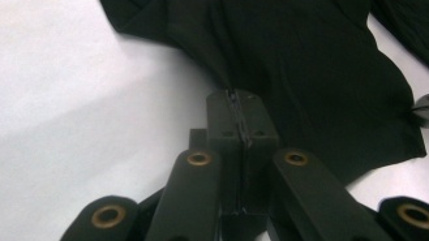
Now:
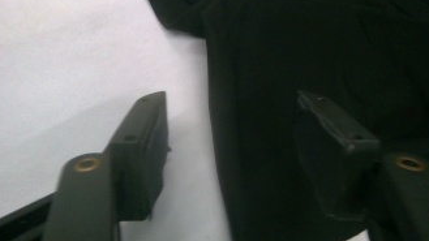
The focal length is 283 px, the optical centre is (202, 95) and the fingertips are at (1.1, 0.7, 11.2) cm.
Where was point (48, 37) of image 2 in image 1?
[0, 33]
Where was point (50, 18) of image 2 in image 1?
[1, 15]
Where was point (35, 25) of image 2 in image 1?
out of view
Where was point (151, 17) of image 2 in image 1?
[103, 18]
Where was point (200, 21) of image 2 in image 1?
[150, 25]
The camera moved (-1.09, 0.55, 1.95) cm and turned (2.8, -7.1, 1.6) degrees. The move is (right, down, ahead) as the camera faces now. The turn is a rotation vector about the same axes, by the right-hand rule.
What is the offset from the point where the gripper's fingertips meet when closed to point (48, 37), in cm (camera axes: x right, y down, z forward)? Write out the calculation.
In image 1: (0, 33)
Lens distortion: small
With the camera's turn undone = (0, 33) rotated by (-2.8, 7.1, -1.6) degrees = (49, 56)
Disparity in y = 56 - 37 = 19 px
Pixels from centre = 56 - 95 = -39 px
Depth = (focal length · move down - pixels from centre · move ahead) / disparity = (283 · 0.55 - (-39) · 1.95) / 19 = (155.65 - (-76.05)) / 19 = 231.7 / 19 = 12.2 cm
Right of the camera = (x - centre x) · depth / focal length = (48 - 202) · 12.2 / 283 = -6.6 cm
Down from the camera = (y - centre y) · depth / focal length = (37 - 95) · 12.2 / 283 = -2.5 cm
Offset = (right, down, depth) - fingertips = (-6.6, -2.5, 12.2) - (1.1, 0.7, 11.2) = (-7.7, -3.2, 1.0) cm
Between the fingers? no
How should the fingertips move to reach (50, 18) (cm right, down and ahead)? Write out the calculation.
In image 1: (1, 15)
Lens distortion: small
With the camera's turn undone = (1, 15) rotated by (-2.8, 7.1, -1.6) degrees = (50, 40)
Disparity in y = 40 - 18 = 22 px
Pixels from centre = 40 - 95 = -55 px
Depth = (focal length · move down - pixels from centre · move ahead) / disparity = (283 · 0.55 - (-55) · 1.95) / 22 = (155.65 - (-107.25)) / 22 = 262.9 / 22 = 11.9 cm
Right of the camera = (x - centre x) · depth / focal length = (50 - 202) · 11.9 / 283 = -6.4 cm
Down from the camera = (y - centre y) · depth / focal length = (18 - 95) · 11.9 / 283 = -3.2 cm
Offset = (right, down, depth) - fingertips = (-6.4, -3.2, 11.9) - (1.1, 0.7, 11.2) = (-7.5, -3.9, 0.7) cm
Between the fingers? no
